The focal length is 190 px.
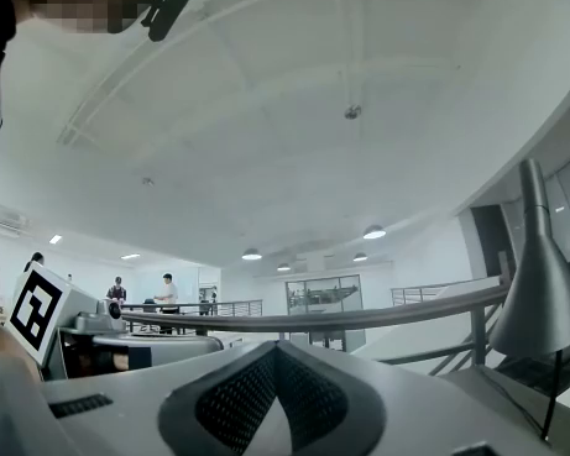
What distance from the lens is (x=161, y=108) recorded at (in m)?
2.246

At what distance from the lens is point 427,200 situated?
3.623 meters

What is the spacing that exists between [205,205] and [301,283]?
18.117 ft

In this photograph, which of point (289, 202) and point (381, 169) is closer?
point (381, 169)

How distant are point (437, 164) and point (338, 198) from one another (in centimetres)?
256.9

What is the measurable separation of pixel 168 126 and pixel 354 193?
4.426 metres

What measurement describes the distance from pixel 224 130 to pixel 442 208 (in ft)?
14.102

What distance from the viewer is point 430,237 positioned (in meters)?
4.093

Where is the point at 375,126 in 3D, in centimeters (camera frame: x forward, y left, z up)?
(299.8, -158.2, 181.7)

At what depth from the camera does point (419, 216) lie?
13.608 feet

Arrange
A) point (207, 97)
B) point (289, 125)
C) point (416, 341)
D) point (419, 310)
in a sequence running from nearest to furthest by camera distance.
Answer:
point (419, 310)
point (416, 341)
point (207, 97)
point (289, 125)

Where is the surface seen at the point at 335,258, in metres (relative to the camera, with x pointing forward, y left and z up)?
(7.634, -2.134, -1.270)

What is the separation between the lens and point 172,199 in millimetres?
4131

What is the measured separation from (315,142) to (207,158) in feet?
6.775

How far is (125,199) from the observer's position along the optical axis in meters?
3.519

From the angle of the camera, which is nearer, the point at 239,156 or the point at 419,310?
the point at 419,310

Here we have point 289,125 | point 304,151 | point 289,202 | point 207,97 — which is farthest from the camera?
point 289,202

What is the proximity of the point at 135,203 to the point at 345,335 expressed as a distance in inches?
372.08

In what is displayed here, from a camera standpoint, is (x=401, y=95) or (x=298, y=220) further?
(x=298, y=220)

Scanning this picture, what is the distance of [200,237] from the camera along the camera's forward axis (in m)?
5.474

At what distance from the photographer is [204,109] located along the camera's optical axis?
2.468 m

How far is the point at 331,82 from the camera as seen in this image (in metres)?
2.274

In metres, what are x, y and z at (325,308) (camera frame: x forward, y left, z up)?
(7.703, -1.836, -3.526)
